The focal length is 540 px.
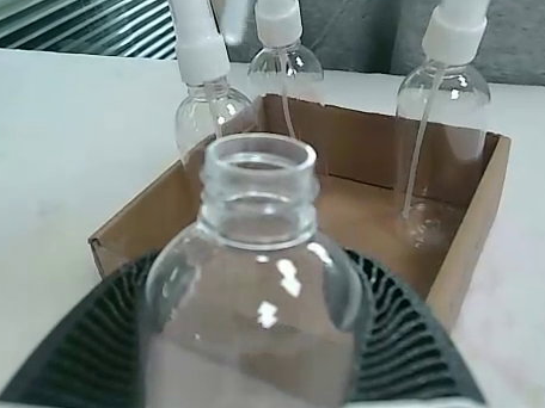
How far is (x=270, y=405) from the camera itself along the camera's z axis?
105 millimetres

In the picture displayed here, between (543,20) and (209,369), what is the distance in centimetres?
39.5

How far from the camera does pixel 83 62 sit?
0.571m

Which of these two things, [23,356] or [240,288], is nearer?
[240,288]

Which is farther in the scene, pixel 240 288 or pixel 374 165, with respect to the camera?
pixel 374 165

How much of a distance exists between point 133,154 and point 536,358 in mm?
297

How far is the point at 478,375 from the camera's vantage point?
240 millimetres

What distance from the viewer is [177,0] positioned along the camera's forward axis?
22.1 centimetres

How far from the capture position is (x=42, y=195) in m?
0.378

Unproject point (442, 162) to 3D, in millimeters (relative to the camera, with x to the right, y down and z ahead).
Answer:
(84, -20, 267)

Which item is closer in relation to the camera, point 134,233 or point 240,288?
point 240,288

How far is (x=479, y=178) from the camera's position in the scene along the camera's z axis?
0.284 m

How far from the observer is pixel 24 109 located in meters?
0.491

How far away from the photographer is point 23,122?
1.544 feet

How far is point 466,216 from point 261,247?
0.169 meters

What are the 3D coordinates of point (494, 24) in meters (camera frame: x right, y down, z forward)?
(0.168, -0.136, 0.406)
